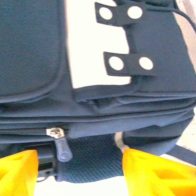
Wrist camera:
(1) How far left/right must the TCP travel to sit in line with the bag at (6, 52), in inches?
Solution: About 2.3in to the left.
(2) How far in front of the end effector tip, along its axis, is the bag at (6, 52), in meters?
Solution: About 0.062m, forward only.
